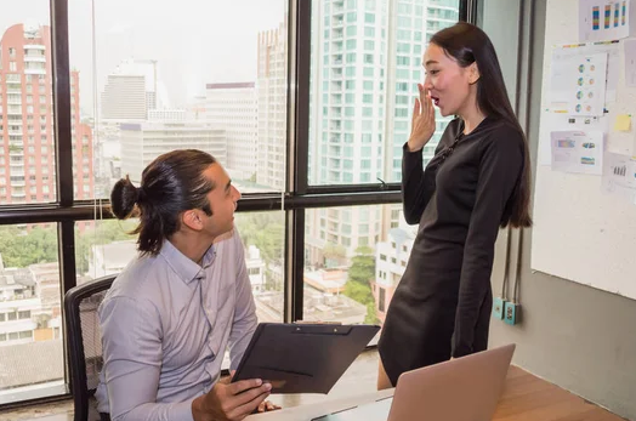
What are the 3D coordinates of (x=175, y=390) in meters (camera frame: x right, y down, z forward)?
(-0.32, 0.40, 1.50)

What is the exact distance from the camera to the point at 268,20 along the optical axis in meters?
3.03

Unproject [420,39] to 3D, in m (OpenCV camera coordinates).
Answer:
(0.52, -0.87, 3.44)

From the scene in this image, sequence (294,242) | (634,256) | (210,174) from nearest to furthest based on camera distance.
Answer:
(210,174)
(634,256)
(294,242)

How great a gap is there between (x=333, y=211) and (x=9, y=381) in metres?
1.64

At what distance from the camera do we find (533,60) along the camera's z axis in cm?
311

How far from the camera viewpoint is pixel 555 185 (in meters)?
3.00

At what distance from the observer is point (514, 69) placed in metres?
3.19

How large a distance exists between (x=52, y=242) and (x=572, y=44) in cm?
233

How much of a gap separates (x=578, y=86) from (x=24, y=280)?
7.98 ft

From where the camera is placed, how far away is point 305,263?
3318mm

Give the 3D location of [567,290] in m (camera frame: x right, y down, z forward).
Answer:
(1.09, 0.35, 2.97)

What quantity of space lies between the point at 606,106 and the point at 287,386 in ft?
6.57

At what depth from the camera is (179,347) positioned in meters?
1.47

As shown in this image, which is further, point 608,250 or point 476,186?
point 608,250

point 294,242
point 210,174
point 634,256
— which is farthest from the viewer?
point 294,242

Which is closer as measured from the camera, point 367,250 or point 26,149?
point 26,149

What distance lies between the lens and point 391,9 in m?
3.34

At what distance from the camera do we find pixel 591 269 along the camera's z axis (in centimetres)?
284

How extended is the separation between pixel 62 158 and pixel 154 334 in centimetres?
159

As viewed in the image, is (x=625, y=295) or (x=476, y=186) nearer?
(x=476, y=186)

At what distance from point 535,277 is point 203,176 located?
2048mm

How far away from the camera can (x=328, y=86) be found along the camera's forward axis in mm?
3242
